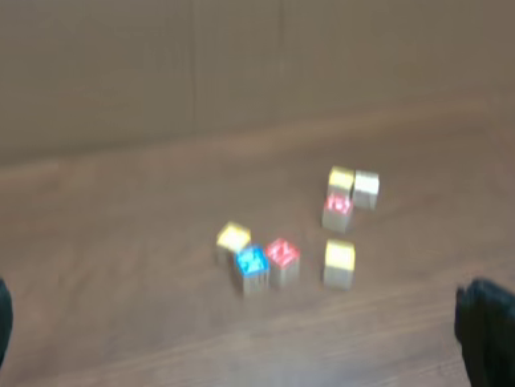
For the blue-faced cube located at (250, 259), the width is 0.03 meters.
The depth at the blue-faced cube located at (250, 259) is 0.46 meters.
Measured end to end, the blue-faced cube located at (250, 259) is approximately 0.05 meters.
